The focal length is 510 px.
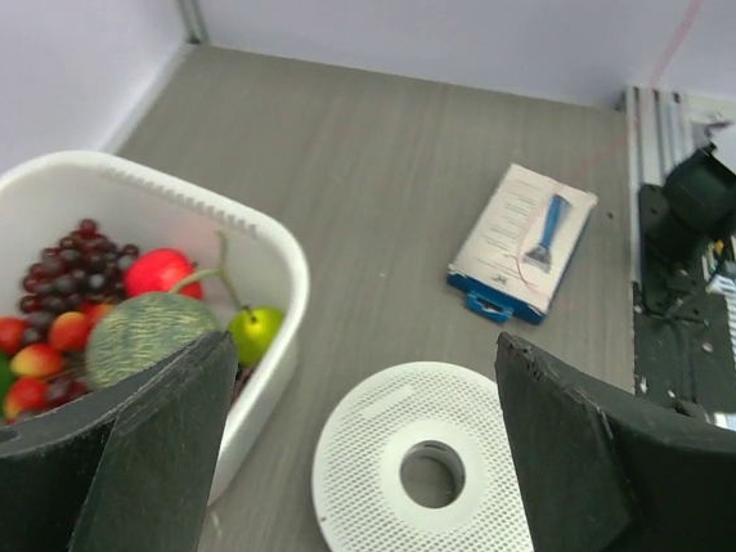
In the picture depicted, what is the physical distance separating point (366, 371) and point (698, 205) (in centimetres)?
37.9

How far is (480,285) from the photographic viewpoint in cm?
55.7

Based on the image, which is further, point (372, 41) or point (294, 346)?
point (372, 41)

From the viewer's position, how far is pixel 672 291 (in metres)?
0.571

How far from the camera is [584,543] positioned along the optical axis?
8.8cm

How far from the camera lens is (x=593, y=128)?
73.4 centimetres

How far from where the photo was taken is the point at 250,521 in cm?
45.7

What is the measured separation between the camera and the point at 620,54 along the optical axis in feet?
2.432

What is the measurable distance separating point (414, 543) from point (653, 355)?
335 millimetres

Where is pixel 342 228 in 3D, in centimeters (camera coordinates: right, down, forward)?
(-3.1, -6.0, 63.8)

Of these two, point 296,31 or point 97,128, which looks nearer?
point 97,128

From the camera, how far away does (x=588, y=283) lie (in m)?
0.590

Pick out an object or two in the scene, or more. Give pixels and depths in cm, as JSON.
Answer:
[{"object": "white perforated spool", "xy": [348, 485], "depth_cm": 41.0}]

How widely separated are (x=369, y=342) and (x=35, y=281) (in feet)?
1.147

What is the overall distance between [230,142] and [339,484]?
50.9 centimetres

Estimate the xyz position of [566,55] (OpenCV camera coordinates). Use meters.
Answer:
(0.303, -0.335, 0.762)

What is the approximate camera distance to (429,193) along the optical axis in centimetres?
66.8

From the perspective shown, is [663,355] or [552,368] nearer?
[552,368]
